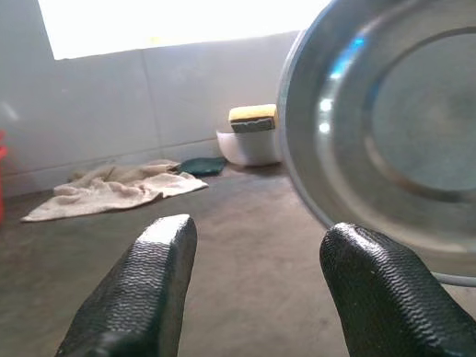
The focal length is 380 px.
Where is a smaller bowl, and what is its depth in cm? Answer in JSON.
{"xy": [256, 148], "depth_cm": 56.0}
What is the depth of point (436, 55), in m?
0.220
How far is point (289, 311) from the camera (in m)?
0.238
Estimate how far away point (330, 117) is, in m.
0.244
